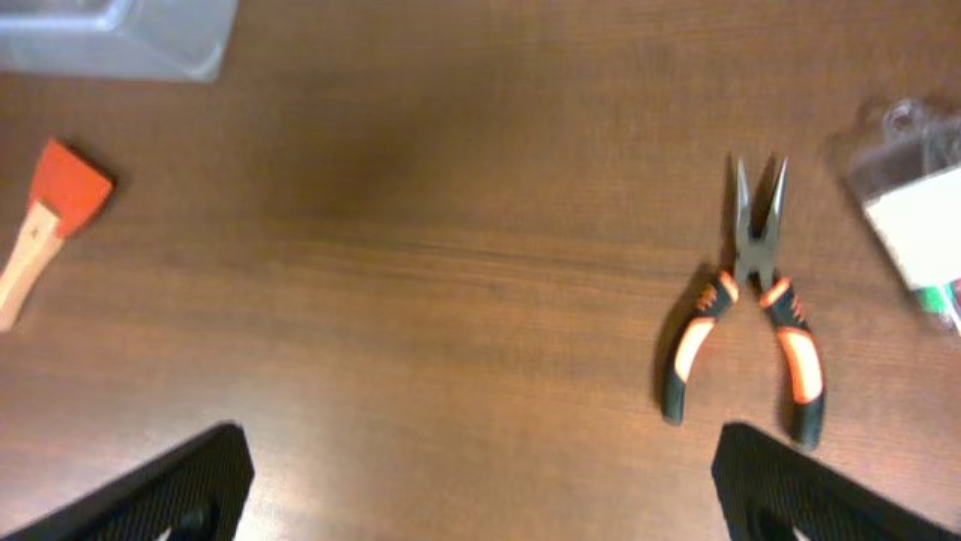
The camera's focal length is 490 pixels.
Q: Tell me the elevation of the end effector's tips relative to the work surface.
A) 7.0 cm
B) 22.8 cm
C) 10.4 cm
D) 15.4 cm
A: B) 22.8 cm
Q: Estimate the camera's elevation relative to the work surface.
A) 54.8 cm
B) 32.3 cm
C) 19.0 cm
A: B) 32.3 cm
